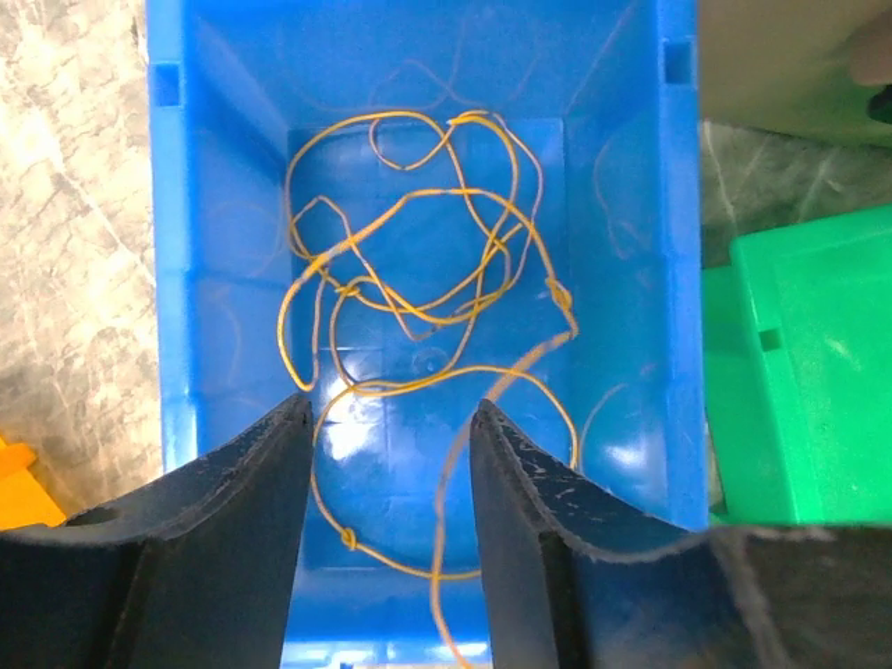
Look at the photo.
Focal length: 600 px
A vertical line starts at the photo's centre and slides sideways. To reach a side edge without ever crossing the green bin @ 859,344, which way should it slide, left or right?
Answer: Left
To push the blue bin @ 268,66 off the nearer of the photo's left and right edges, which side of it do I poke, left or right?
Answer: Right
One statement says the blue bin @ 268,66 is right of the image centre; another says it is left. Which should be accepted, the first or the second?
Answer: The second
